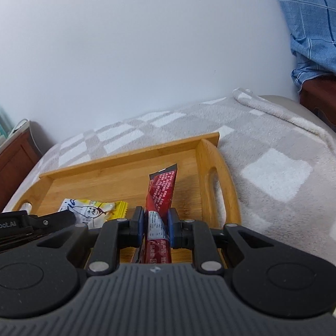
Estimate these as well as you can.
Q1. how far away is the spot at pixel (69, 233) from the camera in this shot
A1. About 0.078 m

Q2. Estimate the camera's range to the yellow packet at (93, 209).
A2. About 0.199 m

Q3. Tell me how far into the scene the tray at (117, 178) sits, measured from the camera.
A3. About 0.301 m

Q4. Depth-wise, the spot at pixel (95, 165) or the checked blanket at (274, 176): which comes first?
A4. The checked blanket at (274, 176)

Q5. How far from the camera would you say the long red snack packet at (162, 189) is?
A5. About 0.156 m

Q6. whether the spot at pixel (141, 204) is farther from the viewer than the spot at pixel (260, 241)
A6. Yes

